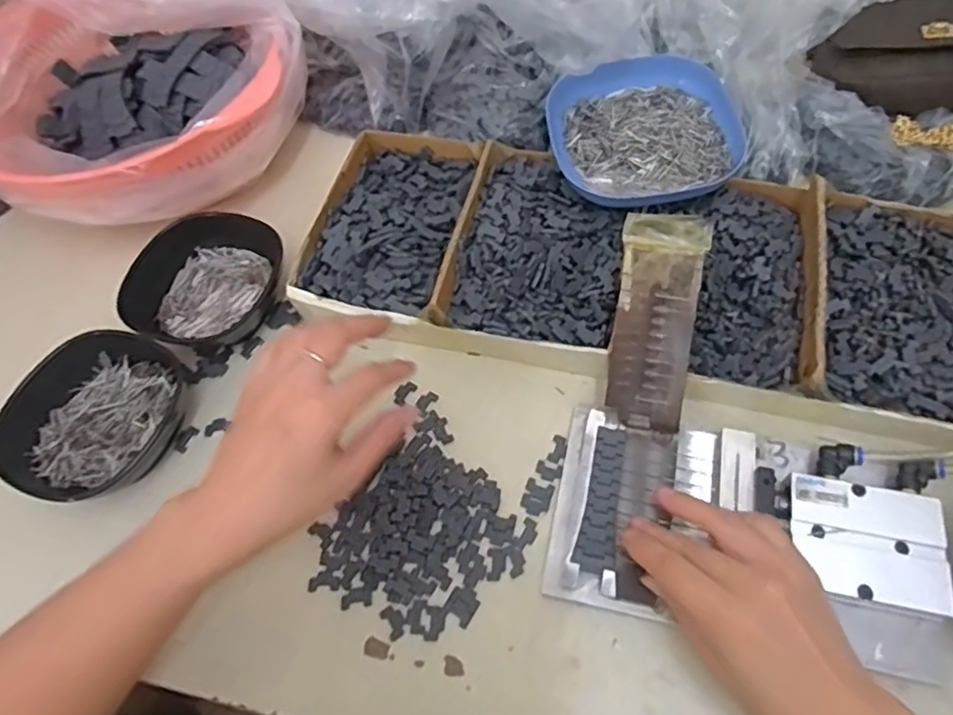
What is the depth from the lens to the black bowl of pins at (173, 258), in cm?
48.6
